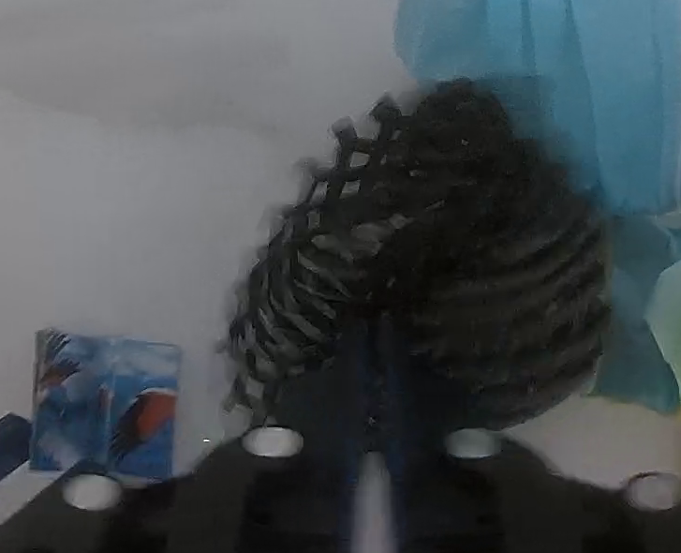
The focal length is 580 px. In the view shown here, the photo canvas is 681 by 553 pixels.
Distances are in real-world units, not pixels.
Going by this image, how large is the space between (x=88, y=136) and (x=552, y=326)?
205 millimetres

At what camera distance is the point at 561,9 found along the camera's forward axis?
12.7 centimetres

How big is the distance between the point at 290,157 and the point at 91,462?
0.422 feet

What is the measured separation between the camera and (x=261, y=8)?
0.23 meters

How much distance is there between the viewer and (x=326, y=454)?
0.279ft

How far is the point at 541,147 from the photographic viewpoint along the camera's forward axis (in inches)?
5.32

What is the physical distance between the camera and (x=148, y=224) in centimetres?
21.6

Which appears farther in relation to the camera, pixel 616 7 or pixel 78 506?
pixel 616 7

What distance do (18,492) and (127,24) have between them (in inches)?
8.58

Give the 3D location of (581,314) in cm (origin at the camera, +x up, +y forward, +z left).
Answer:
(-1.0, 13.0, -5.7)

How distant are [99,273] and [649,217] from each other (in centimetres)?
19.6

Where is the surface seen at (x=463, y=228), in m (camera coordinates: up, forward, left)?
(0.011, 0.130, -0.028)

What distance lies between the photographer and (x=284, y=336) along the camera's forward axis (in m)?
0.15

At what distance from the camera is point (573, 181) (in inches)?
5.36

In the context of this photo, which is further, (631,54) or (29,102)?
(29,102)

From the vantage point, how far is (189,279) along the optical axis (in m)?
0.21

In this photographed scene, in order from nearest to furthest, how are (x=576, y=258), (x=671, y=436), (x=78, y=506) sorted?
(x=78, y=506) → (x=576, y=258) → (x=671, y=436)

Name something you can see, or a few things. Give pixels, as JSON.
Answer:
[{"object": "black mesh net", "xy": [427, 245]}, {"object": "blue face mask", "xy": [569, 57]}]
